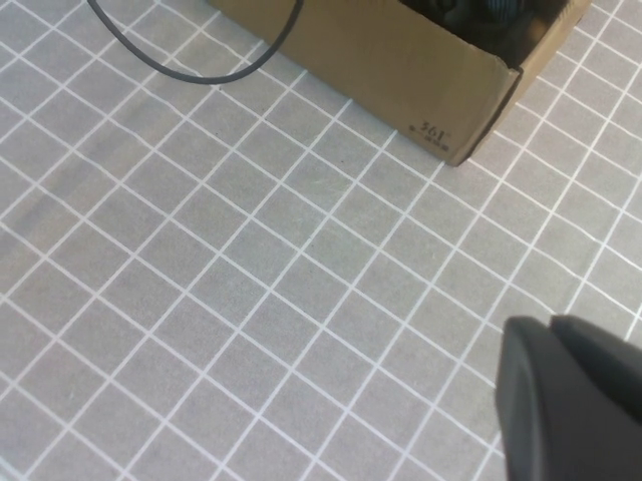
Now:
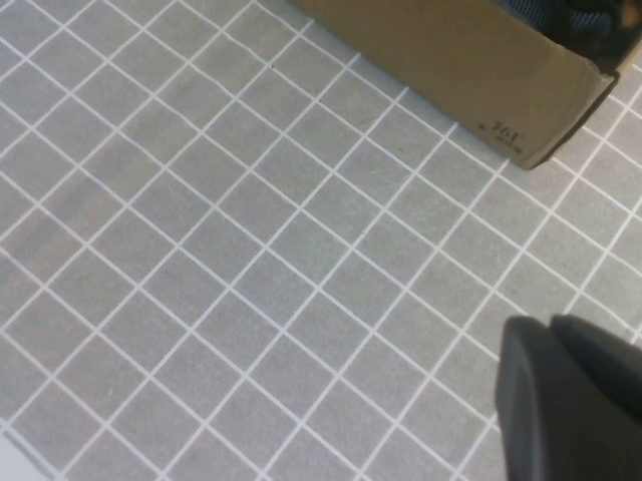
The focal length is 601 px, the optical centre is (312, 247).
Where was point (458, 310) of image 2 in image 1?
[401, 304]
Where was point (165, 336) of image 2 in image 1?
[123, 340]
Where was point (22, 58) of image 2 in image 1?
out of view
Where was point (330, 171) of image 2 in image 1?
[277, 183]
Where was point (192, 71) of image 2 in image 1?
[143, 94]
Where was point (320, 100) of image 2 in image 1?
[266, 118]
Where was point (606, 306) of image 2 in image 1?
[532, 295]
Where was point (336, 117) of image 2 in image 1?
[281, 134]
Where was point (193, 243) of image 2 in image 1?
[149, 252]
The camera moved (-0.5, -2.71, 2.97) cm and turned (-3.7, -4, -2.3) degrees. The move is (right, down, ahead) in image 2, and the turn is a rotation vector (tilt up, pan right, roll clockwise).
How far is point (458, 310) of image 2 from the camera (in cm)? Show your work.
In image 1: (401, 304)
Lens distortion: small
Without the rotation = (401, 304) rotated by (3.7, 4, 2.3) degrees = (442, 270)
Disparity in y = 270 - 310 = -40 px
Pixels from centre = 270 - 247 = 23 px
Depth = (focal length * move down - pixels from centre * move ahead) / disparity = (601 * (-2.71) - 23 * 2.97) / (-40) = (-1628.71 - 68.31) / (-40) = -1697.02 / (-40) = 42.4 cm
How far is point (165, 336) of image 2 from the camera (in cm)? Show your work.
In image 1: (123, 340)
Lens distortion: small
Without the rotation = (123, 340) rotated by (3.7, 4, 2.3) degrees = (167, 293)
Disparity in y = 293 - 336 = -43 px
Pixels from centre = 293 - 247 = 46 px
Depth = (focal length * move down - pixels from centre * move ahead) / disparity = (601 * (-2.71) - 46 * 2.97) / (-43) = (-1628.71 - 136.62) / (-43) = -1765.33 / (-43) = 41.1 cm
